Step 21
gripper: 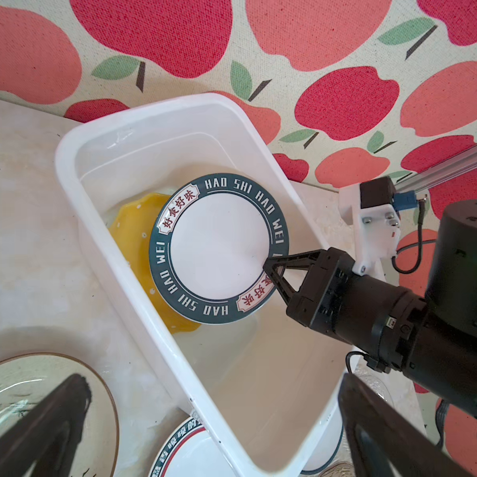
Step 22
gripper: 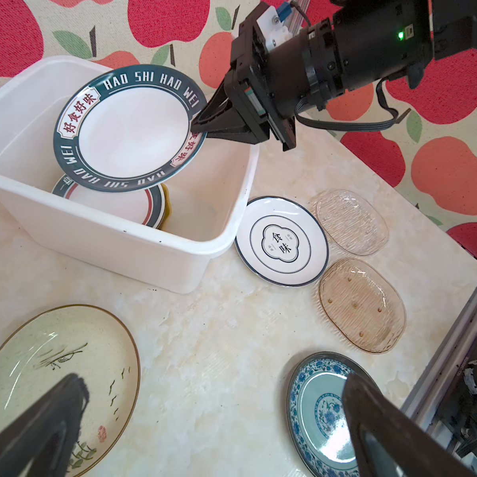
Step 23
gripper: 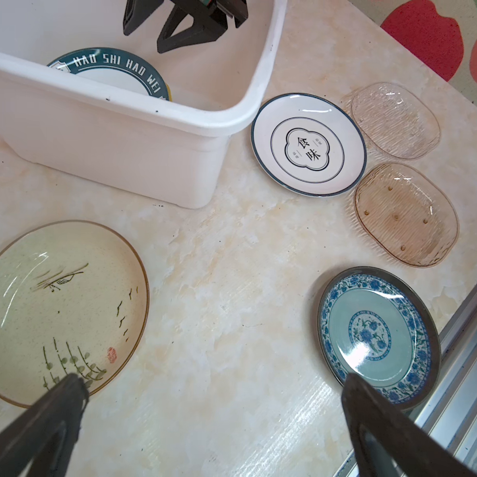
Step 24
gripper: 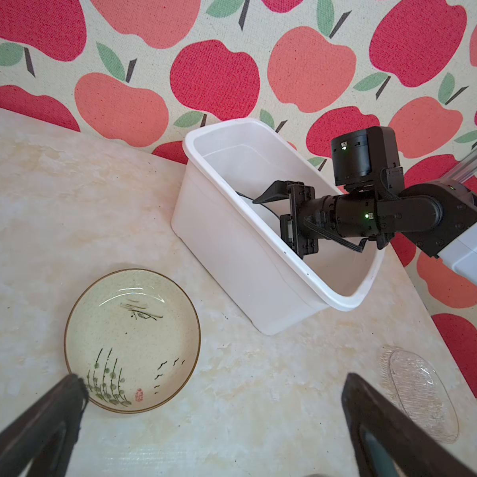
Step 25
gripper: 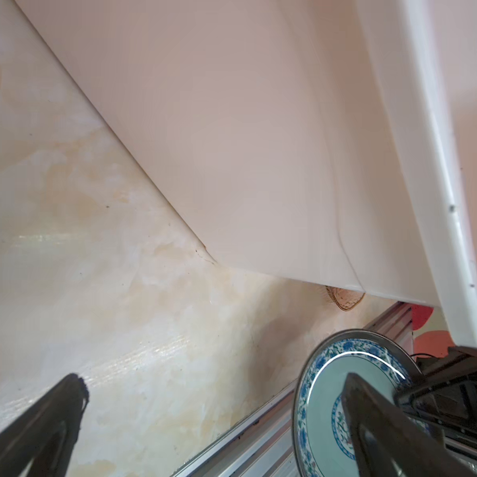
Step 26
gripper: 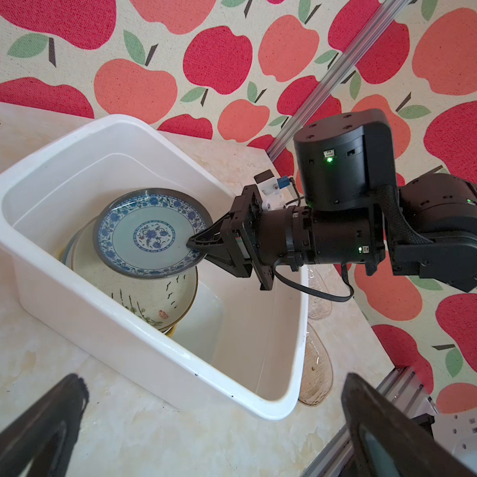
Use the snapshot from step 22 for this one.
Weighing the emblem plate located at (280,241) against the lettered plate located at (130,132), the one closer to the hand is the lettered plate.
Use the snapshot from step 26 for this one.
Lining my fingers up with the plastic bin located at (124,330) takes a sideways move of 6.9 centimetres to the left.
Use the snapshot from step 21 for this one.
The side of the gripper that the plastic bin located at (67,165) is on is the left.
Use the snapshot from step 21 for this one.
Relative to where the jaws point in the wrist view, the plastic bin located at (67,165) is 3.8 centimetres up.
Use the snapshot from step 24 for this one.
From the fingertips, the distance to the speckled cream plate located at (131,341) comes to 31.2 centimetres.
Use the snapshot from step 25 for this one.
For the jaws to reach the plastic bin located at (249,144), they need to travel 1.8 centimetres to the right, 6.7 centimetres up and 6.3 centimetres forward.
